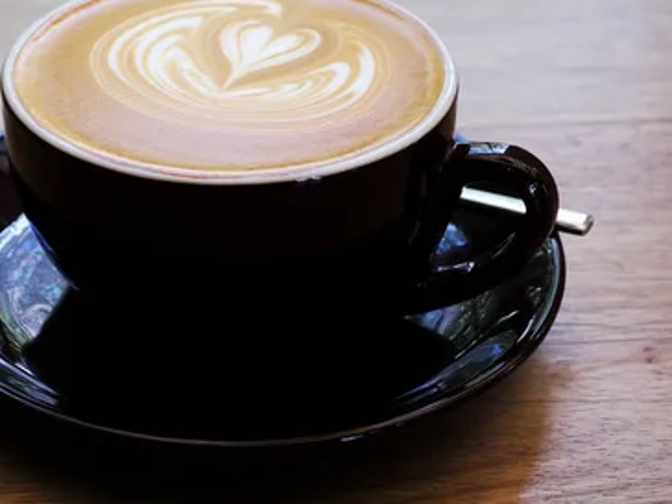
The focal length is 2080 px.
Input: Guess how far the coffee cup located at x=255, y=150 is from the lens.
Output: 46.6 centimeters.
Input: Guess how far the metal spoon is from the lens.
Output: 51.2 centimeters.
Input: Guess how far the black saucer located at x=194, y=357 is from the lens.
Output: 46.8 centimeters.
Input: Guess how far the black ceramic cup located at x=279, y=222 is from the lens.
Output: 45.2 centimeters.
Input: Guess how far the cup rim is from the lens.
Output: 44.9 centimeters.
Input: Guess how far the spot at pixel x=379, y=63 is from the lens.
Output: 50.6 centimeters.
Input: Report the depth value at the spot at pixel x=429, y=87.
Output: 49.2 centimeters.
